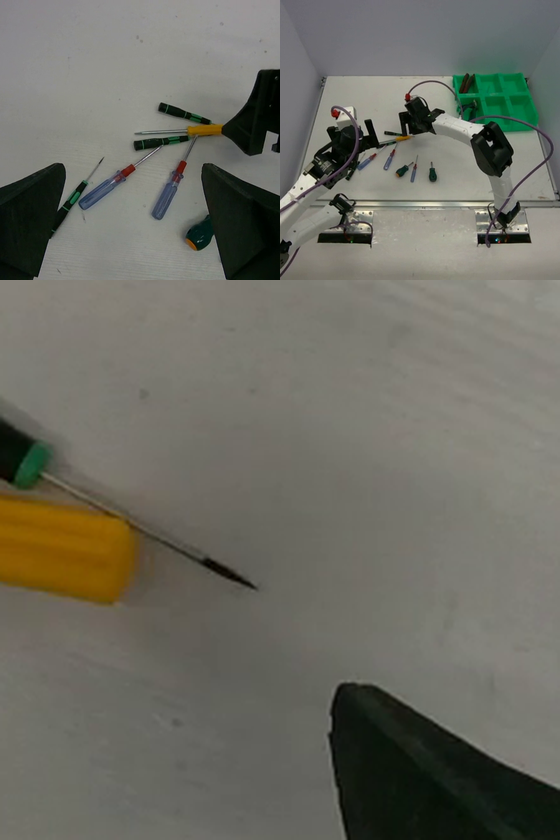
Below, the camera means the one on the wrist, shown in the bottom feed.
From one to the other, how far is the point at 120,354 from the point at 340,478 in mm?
50

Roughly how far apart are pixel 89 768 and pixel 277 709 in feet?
0.140

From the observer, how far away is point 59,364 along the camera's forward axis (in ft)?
0.641

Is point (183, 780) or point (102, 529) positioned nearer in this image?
point (102, 529)

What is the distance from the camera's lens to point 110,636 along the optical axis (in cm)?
20.6

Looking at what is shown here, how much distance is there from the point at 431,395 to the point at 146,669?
3.10 inches

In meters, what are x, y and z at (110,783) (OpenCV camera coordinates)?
(-0.037, 0.048, 0.213)

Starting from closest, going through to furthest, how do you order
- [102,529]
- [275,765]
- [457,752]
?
[457,752], [102,529], [275,765]

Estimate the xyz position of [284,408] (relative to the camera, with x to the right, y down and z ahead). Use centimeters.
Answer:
(0.0, -3.0, 19.7)

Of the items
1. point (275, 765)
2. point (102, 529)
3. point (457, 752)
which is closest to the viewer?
point (457, 752)

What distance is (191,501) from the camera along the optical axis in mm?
201

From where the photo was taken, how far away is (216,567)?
0.660ft

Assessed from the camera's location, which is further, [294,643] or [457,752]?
[294,643]

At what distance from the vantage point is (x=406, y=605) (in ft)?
0.671

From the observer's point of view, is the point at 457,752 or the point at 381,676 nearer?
the point at 457,752

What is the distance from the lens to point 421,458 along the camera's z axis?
199 mm

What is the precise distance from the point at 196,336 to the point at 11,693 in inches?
3.33

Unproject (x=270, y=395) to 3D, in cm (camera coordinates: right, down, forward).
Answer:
(-0.2, -3.2, 19.6)

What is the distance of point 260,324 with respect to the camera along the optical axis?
19.4 centimetres

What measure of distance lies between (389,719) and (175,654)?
3.33 inches

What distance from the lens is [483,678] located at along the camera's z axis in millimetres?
207

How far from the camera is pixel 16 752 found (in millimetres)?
212
